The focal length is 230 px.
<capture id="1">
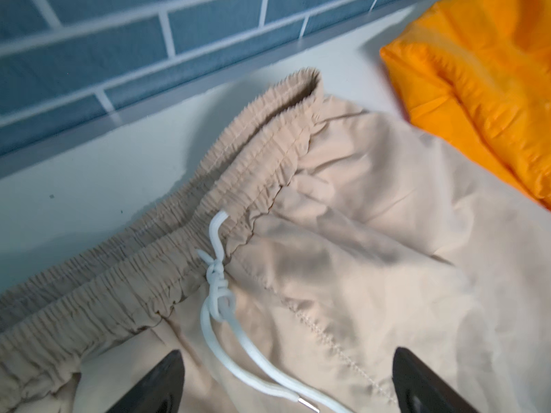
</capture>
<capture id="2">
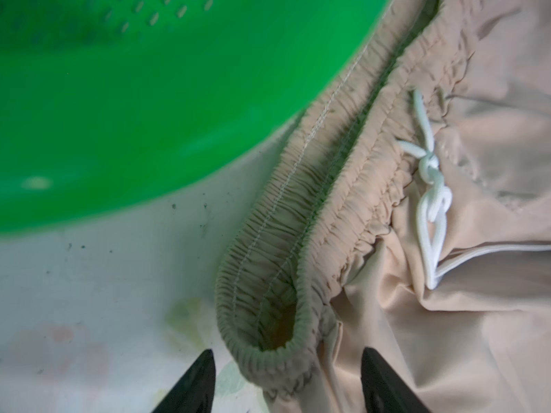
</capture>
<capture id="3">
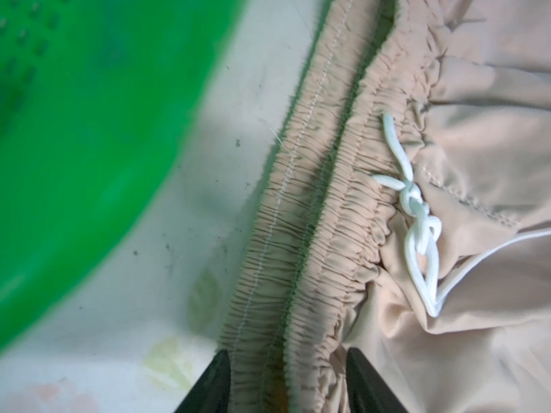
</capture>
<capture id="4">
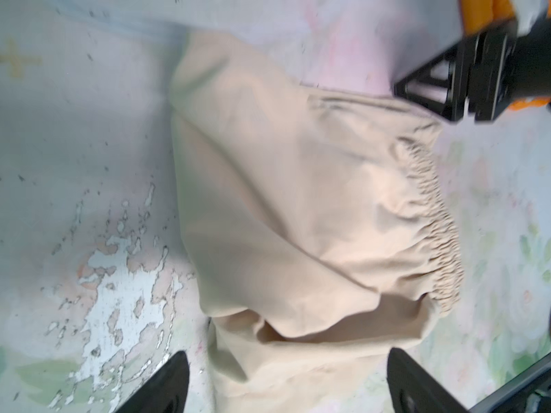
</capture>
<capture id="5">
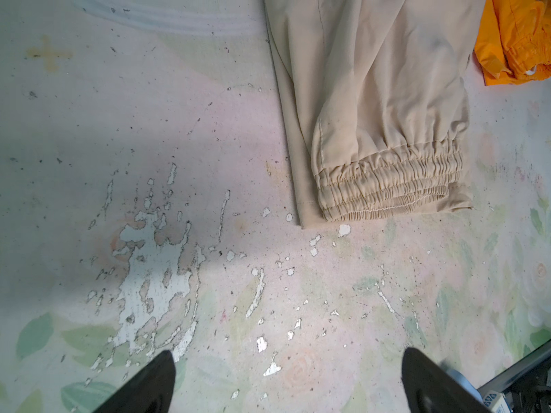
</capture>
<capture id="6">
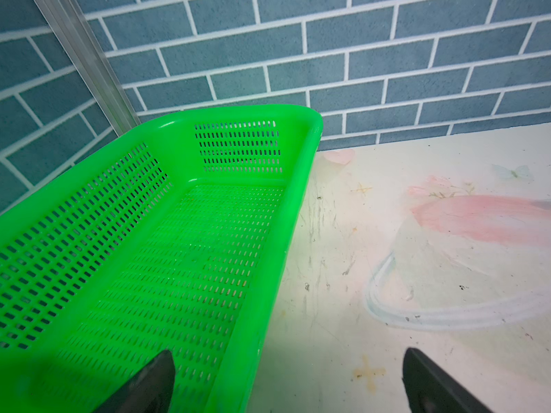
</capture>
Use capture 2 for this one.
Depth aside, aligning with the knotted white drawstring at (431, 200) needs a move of 8.5 cm to the right and 3.9 cm up.
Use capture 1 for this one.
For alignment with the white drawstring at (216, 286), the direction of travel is left.
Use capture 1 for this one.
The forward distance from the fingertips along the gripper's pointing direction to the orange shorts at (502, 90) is 20.8 cm.
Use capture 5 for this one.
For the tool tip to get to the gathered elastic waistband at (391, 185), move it 9.5 cm to the right, 2.3 cm up and 13.8 cm forward.
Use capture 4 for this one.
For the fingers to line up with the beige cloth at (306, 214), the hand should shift 1.5 cm to the right.
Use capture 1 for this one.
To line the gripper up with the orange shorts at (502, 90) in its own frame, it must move 9.6 cm up.
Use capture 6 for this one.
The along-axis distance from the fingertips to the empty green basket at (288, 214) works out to 8.5 cm.
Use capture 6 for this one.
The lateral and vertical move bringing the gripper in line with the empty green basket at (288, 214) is 0.2 cm to the right and 2.1 cm up.
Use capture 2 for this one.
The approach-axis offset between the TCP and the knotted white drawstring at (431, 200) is 6.4 cm.
